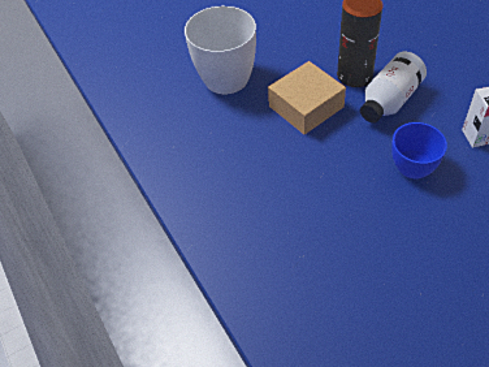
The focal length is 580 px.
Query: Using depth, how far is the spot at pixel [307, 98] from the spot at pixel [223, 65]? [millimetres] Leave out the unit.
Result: 122
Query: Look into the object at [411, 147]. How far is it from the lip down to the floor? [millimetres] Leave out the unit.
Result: 43
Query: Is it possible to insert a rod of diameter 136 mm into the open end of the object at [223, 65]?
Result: No
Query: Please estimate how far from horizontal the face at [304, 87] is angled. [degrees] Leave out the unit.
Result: 0
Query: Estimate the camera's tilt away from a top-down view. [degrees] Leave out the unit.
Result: 36
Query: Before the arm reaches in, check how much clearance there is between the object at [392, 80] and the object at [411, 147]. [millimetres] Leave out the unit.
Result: 39
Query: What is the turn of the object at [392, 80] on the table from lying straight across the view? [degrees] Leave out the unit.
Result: 51
